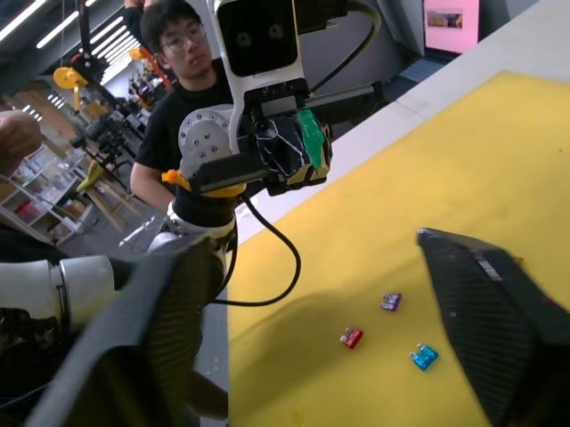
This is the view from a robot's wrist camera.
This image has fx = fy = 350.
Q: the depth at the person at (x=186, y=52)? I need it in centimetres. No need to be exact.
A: The person at (x=186, y=52) appears at a camera distance of 85 centimetres.
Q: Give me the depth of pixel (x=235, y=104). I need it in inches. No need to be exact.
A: Looking through the camera, pixel (x=235, y=104) is about 8 inches away.
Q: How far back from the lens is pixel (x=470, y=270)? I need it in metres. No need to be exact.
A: Along the camera's viewing axis, pixel (x=470, y=270) is 0.08 metres out.
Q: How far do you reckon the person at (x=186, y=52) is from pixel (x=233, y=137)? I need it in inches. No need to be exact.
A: Measured in 3D, the distance from the person at (x=186, y=52) to pixel (x=233, y=137) is 30 inches.
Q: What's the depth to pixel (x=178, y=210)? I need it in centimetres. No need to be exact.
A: Relative to the camera, pixel (x=178, y=210) sits at a depth of 33 centimetres.
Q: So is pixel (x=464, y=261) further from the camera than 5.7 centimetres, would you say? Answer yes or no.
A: Yes
